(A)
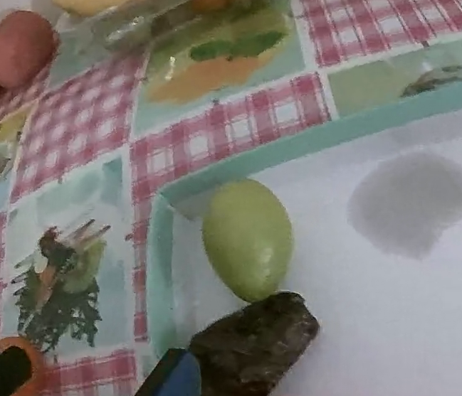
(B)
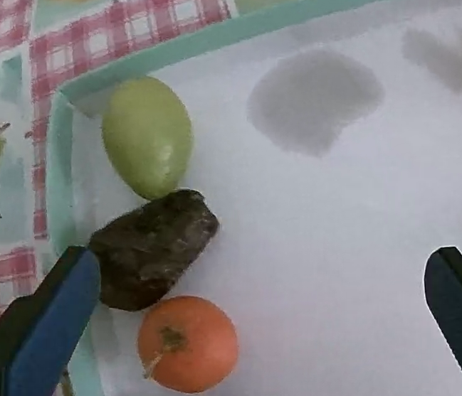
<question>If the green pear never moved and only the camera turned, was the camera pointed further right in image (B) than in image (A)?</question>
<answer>yes</answer>
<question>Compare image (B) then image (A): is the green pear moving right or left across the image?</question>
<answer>right</answer>
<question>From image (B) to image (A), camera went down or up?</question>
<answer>up</answer>
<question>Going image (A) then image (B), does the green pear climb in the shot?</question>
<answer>yes</answer>
